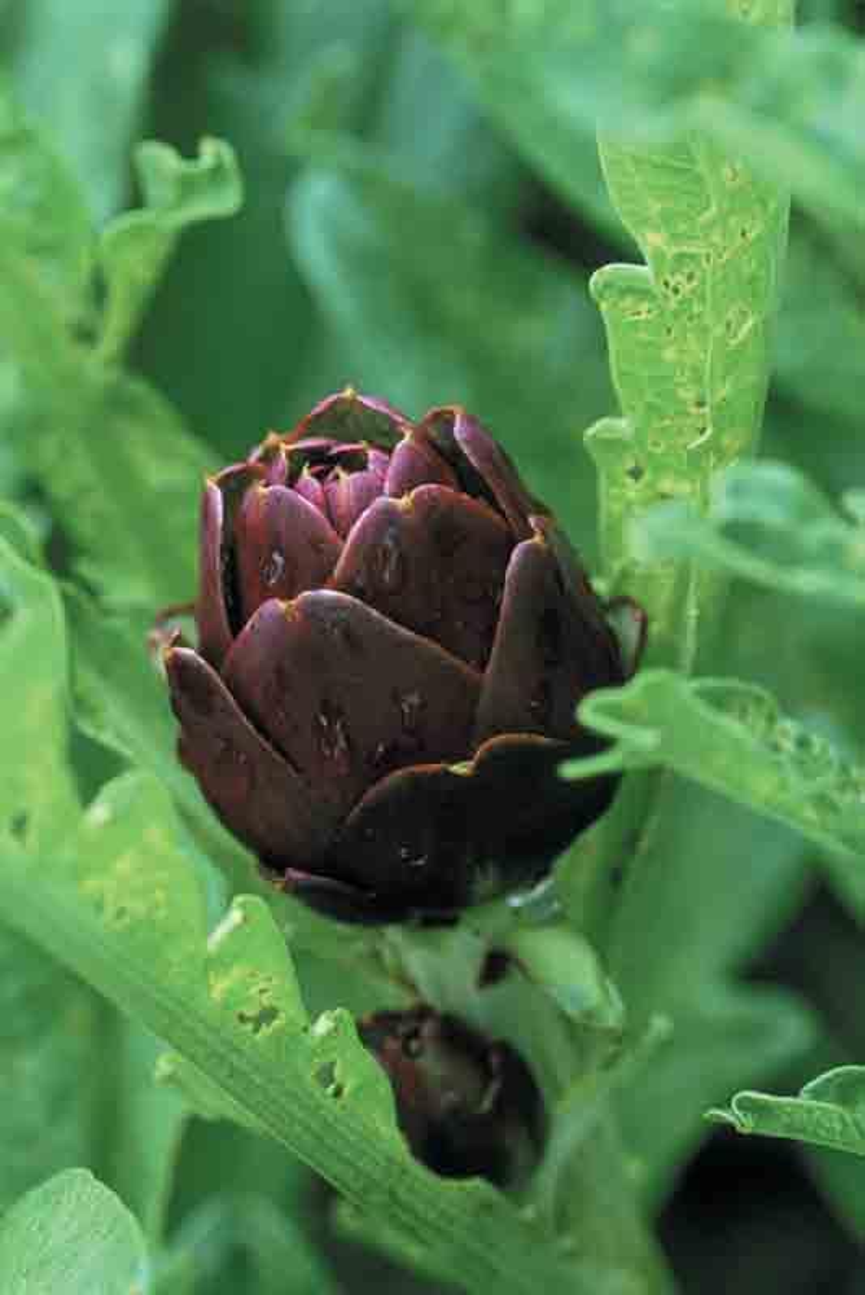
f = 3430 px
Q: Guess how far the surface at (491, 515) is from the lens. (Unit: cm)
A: 60.0cm.
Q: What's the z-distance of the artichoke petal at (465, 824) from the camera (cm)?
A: 61.2cm.
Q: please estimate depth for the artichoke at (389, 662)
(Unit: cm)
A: 59.2cm.
